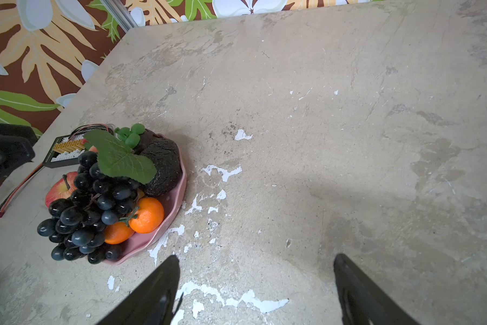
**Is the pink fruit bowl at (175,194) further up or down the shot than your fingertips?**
In the shot, the pink fruit bowl at (175,194) appears further up.

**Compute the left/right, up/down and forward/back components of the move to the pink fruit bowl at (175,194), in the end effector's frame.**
Using the gripper's own axes, the move from the fingertips to the pink fruit bowl at (175,194) is 12.2 centimetres left, 7.7 centimetres down and 16.4 centimetres forward.

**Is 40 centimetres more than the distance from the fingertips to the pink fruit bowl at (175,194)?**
Yes.

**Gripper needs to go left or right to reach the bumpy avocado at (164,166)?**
To line up with the bumpy avocado at (164,166), the gripper must shift left.

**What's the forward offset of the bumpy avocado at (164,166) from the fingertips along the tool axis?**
The gripper's remaining advance to be level with the bumpy avocado at (164,166) is 15.6 centimetres.

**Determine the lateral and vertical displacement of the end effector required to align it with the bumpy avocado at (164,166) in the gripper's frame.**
The in-plane displacement from the gripper axis to the bumpy avocado at (164,166) amounts to 12.5 centimetres left and 2.8 centimetres down.

